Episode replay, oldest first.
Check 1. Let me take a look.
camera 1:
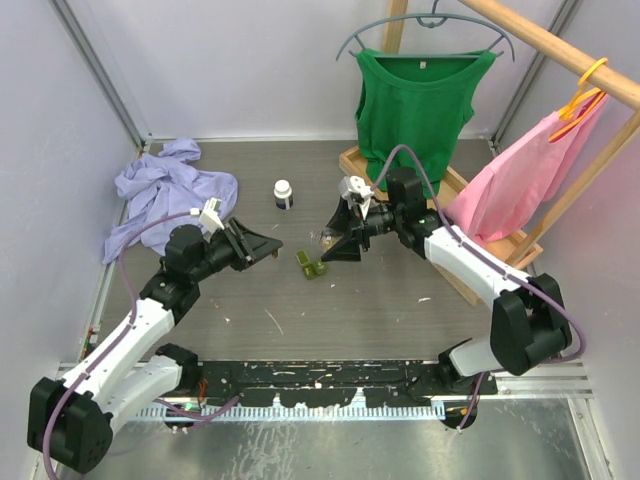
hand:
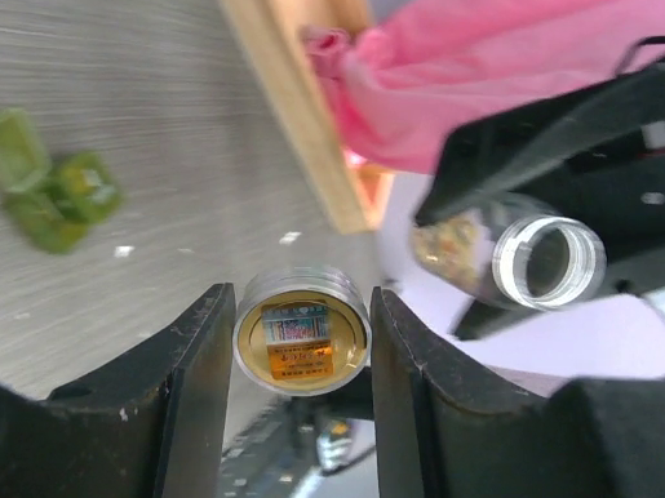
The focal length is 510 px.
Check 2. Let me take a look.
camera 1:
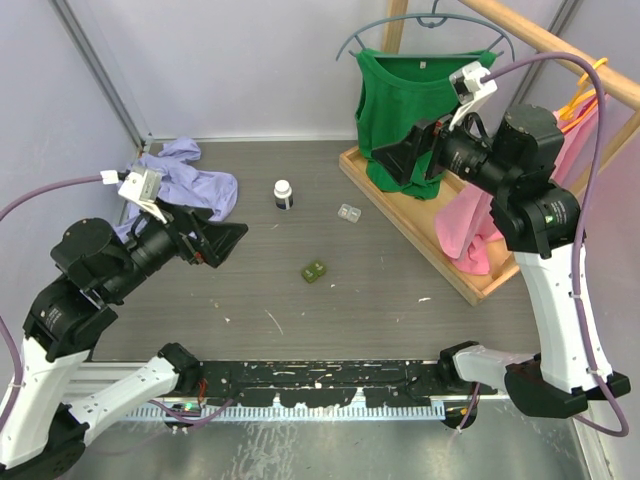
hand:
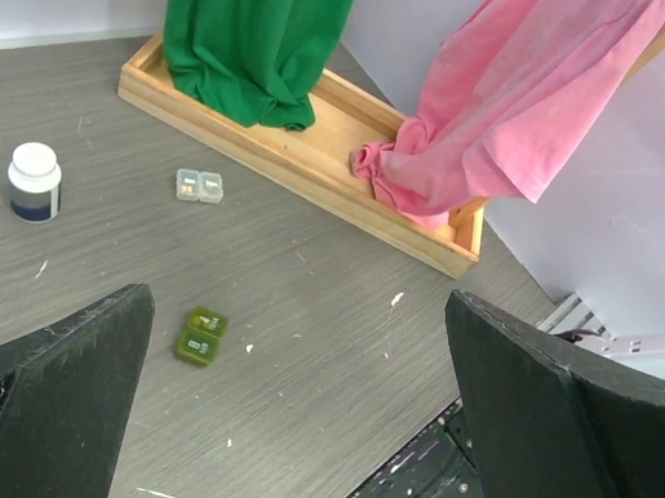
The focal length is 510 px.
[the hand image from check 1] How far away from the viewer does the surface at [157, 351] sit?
0.087 m.

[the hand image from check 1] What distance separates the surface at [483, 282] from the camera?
0.214 m.

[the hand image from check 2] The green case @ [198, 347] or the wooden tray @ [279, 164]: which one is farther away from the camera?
The wooden tray.

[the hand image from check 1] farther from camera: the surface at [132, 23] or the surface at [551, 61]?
The surface at [551, 61].

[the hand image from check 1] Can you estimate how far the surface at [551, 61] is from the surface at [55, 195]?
0.527 m.

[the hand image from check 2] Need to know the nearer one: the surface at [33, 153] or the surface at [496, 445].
The surface at [496, 445].

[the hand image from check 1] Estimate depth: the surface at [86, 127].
0.317 m.

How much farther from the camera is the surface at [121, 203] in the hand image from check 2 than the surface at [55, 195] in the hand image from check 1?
0.324 m.

